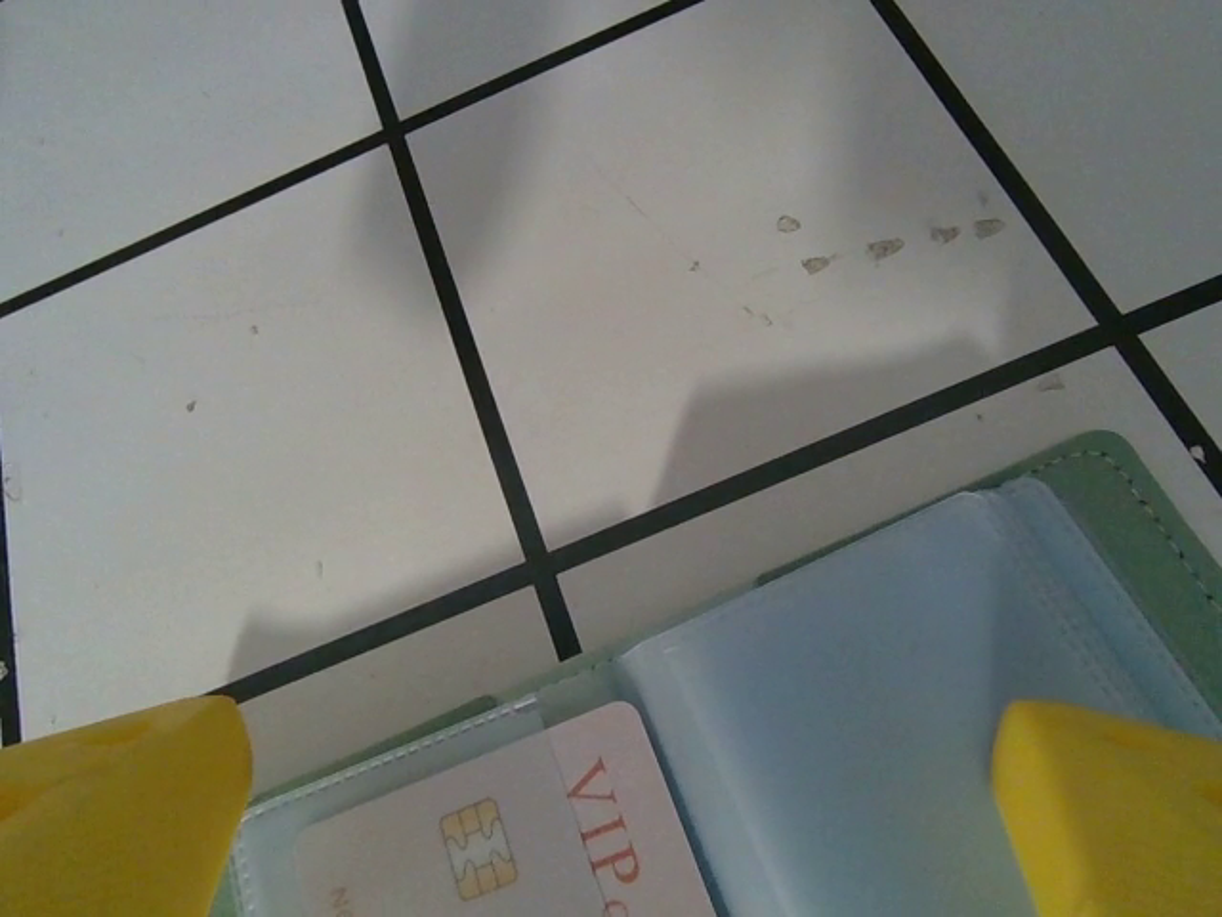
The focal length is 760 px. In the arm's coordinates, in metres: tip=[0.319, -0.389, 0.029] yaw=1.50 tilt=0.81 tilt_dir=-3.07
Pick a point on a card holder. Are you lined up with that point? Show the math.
Card holder: pixel (860, 726)
Spot straight below the gripper: (632, 736)
Error right in the picture ≈ 0.031 m
Error up in the picture ≈ 0.001 m
Picture right, in the arm's axes = (cos(yaw), sin(yaw)) = (cos(1.50), sin(1.50)) = (0.071, 0.997)
Picture up, in the arm's axes = (-sin(yaw), cos(yaw)) = (-0.997, 0.071)
Move = error right × picture right + error up × picture up = 0.031 × (0.071, 0.997) + 0.001 × (-0.997, 0.071) = (0.001, 0.031) m
New position = tip + move = (0.319, -0.389) + (0.001, 0.031) = (0.320, -0.358) m
Length of the move = √(0.001² + 0.031²) = 0.031 m
Lined up (within 0.02 m)? 0.031 ≥ 0.02, so no
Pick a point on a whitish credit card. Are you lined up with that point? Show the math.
Whitish credit card: pixel (554, 841)
Spot straight below the gripper: (632, 736)
Error right in the picture ≈ -0.011 m
Error up in the picture ≈ -0.014 m
Picture right, in the arm's axes = (cos(yaw), sin(yaw)) = (cos(1.50), sin(1.50)) = (0.071, 0.997)
Picture up, in the arm's axes = (-sin(yaw), cos(yaw)) = (-0.997, 0.071)
Move = error right × picture right + error up × picture up = -0.011 × (0.071, 0.997) + (-0.014) × (-0.997, 0.071) = (0.013, -0.012) m
New position = tip + move = (0.319, -0.389) + (0.013, -0.012) = (0.332, -0.401) m
Length of the move = √(0.013² + (-0.012)²) = 0.018 m
Lined up (within 0.02 m)? 0.018 < 0.02, so yes
